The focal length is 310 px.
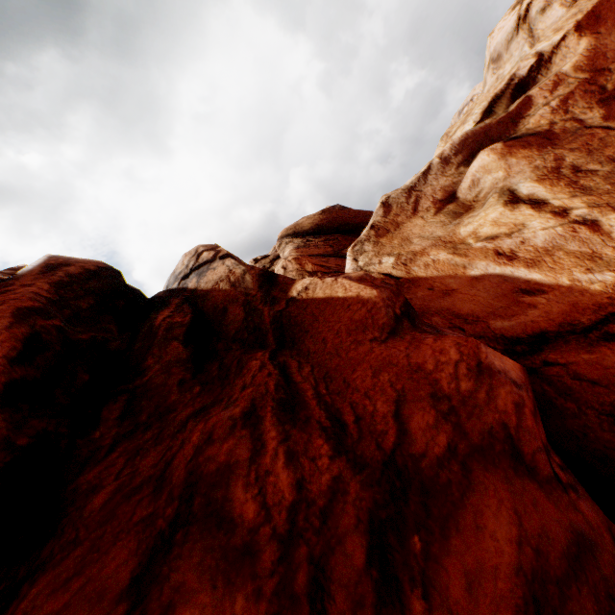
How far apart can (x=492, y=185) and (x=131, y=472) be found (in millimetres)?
9141

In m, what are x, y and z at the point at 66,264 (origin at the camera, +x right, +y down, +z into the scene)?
(-4.13, -0.73, 5.28)

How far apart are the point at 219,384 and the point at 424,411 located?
8.42ft

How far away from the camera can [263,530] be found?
2.36 m

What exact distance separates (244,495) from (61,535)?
4.46 ft

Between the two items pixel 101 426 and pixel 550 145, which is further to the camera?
pixel 550 145

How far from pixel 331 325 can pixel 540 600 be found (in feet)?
11.2

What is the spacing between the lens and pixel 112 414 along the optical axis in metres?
3.72

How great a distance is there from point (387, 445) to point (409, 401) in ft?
1.88

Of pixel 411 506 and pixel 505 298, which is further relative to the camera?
pixel 505 298

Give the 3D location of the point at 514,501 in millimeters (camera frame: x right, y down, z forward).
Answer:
(1878, 1756, 2789)

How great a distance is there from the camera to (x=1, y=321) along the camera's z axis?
131 inches

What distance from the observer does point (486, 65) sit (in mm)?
10047

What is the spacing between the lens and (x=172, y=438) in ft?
10.5

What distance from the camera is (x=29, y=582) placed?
1.98m

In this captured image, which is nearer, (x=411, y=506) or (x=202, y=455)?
(x=411, y=506)

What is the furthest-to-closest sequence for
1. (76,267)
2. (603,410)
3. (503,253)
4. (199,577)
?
(503,253)
(76,267)
(603,410)
(199,577)

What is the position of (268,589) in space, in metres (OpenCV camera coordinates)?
(-0.27, 1.96, 2.14)

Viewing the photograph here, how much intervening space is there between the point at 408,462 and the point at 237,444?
1.58 meters

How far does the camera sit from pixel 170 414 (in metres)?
3.81

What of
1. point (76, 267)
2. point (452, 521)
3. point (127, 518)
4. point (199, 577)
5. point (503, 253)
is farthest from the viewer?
point (503, 253)

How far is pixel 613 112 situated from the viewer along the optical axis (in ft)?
23.2

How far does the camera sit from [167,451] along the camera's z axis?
3010mm
